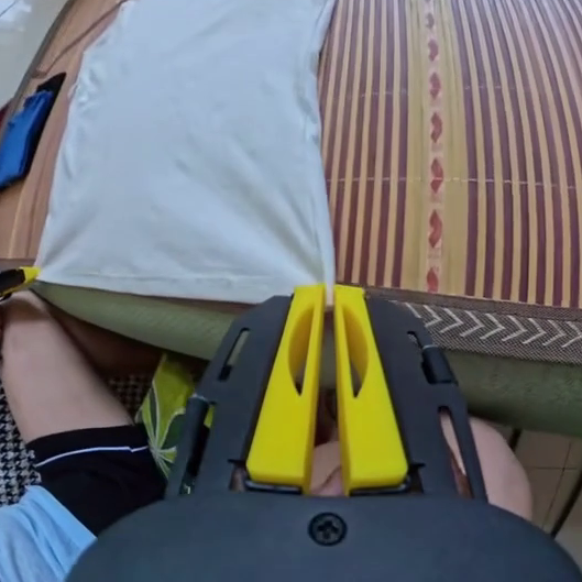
**Question:** Work out how far point (187, 59) is from point (111, 99). (in centimeters)
**Answer:** 19.7 centimeters

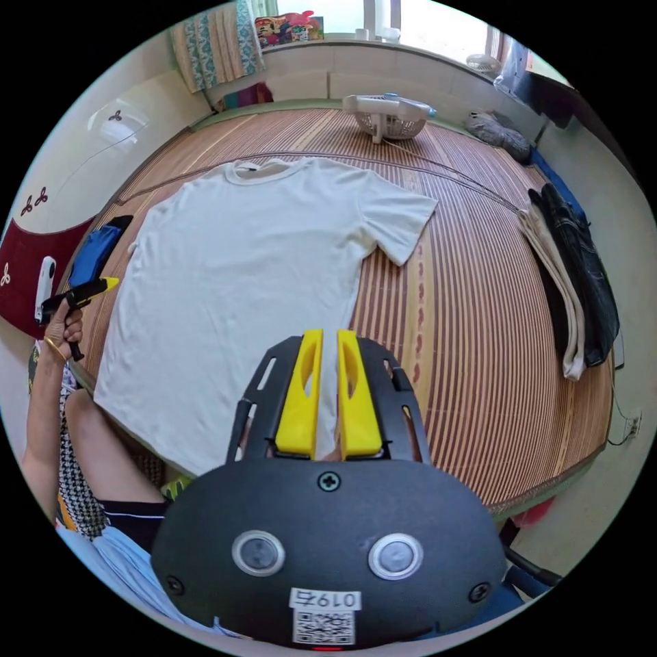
**Question:** Work out how far point (400, 312) is from point (458, 384). (in centimeters)
**Answer:** 14.8 centimeters

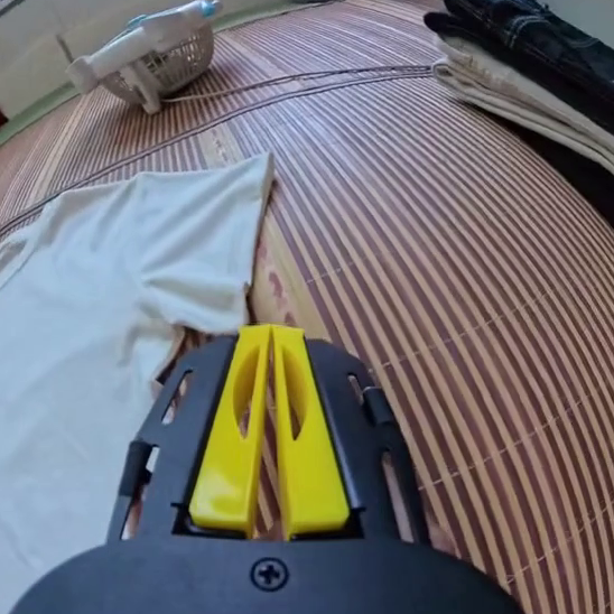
**Question:** Work out how far point (145, 275) is from point (397, 109). (in centimeters)
**Answer:** 39.6 centimeters

